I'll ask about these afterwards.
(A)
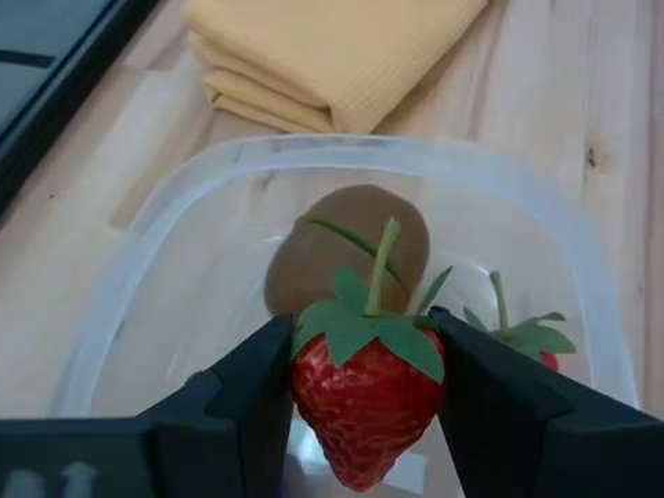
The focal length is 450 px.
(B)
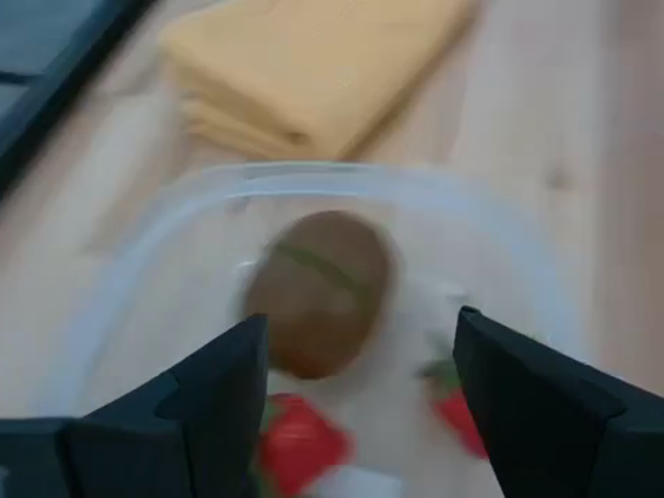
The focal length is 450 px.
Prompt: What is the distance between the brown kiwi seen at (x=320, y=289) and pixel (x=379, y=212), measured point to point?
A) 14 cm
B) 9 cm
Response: B

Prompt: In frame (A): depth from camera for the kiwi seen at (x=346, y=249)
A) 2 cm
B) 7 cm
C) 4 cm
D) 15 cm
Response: D

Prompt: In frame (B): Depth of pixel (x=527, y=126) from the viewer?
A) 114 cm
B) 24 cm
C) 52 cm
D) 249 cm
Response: B

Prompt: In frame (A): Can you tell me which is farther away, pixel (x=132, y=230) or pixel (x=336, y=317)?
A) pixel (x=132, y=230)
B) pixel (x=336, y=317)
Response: A

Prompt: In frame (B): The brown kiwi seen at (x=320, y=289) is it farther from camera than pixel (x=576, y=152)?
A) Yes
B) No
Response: B

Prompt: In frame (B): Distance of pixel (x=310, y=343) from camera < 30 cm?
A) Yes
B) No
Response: A

